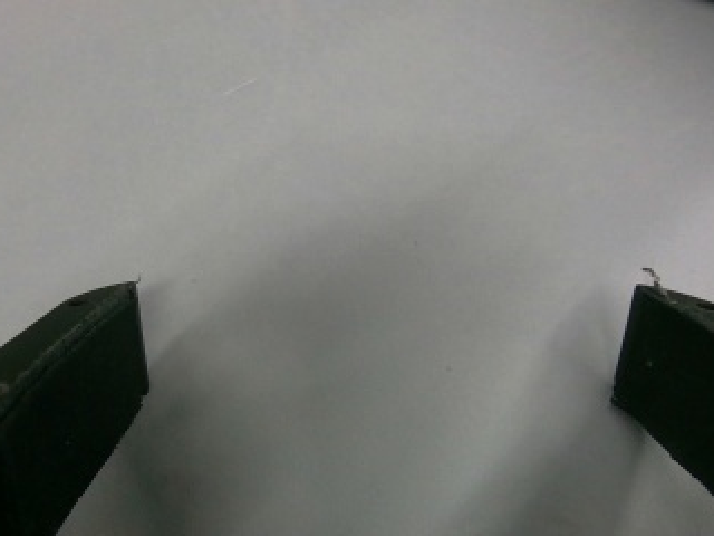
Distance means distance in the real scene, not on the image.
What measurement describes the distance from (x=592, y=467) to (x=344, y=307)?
59 mm

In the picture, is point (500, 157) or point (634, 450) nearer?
point (634, 450)

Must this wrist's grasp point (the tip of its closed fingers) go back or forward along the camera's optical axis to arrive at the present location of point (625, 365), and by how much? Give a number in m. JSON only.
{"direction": "back", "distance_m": 0.025}

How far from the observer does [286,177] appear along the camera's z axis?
122 millimetres

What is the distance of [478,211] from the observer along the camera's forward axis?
0.120 m

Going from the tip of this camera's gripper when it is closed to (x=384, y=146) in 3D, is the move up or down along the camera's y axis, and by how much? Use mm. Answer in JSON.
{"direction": "up", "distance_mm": 38}

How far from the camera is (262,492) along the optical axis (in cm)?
9.2

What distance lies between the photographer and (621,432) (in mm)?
88

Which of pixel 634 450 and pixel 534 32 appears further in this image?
pixel 534 32

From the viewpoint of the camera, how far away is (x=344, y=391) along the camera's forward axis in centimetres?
10.0

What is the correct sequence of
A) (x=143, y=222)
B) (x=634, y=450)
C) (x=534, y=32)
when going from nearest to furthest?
(x=634, y=450) → (x=143, y=222) → (x=534, y=32)

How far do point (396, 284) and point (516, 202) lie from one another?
38 millimetres

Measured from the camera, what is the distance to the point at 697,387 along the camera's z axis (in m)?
0.075

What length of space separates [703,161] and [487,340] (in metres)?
0.079

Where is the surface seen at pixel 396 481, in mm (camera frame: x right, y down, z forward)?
(7, 41, 93)

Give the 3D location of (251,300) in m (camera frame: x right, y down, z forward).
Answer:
(-0.024, 0.007, 0.108)

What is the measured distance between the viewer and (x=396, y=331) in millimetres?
106

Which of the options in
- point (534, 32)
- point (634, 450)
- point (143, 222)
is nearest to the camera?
point (634, 450)

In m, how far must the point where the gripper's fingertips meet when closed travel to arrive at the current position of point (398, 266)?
0.008

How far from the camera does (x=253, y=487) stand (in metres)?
0.092

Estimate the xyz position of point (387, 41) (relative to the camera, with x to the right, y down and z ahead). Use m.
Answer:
(0.009, -0.067, 0.143)

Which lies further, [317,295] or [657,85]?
[657,85]

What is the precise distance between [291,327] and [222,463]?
0.100 ft

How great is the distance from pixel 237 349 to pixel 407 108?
0.079m

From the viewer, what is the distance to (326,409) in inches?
3.88

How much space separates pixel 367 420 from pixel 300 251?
4.1 centimetres

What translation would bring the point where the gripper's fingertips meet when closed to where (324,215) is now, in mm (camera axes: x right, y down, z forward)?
(-13, -19, 5)
